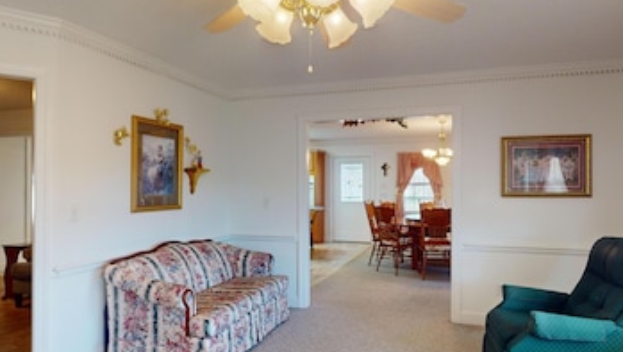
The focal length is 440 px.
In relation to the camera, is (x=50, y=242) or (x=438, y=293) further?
(x=438, y=293)

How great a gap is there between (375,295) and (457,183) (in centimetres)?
187

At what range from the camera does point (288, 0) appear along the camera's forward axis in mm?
1811

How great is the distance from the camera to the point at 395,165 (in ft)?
31.4

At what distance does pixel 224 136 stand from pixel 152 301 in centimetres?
229

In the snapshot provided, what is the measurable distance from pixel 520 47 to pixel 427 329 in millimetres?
2540

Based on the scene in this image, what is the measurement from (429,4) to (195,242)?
10.3 ft

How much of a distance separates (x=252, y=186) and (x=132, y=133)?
1.63 meters

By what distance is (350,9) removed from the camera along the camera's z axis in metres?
2.73

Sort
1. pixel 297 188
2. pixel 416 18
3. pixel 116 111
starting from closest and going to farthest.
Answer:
pixel 416 18 → pixel 116 111 → pixel 297 188

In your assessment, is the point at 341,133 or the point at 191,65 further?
the point at 341,133

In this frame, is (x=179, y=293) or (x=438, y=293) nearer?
(x=179, y=293)

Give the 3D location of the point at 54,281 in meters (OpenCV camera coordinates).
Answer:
(-1.70, 0.70, 2.95)

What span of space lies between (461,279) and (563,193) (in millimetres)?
1204

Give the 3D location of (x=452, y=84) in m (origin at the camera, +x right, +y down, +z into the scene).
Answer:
(1.36, -0.87, 4.23)

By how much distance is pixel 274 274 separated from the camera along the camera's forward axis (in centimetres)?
477

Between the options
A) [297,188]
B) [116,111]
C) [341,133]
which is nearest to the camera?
[116,111]

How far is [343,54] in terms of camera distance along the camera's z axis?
364 cm

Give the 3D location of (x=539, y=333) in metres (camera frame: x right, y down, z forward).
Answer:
(1.30, 0.90, 2.47)

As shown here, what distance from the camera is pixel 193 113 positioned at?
14.5ft

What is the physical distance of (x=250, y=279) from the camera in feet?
13.4

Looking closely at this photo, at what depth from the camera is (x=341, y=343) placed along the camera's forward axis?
3.66 m

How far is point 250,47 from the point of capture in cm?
346
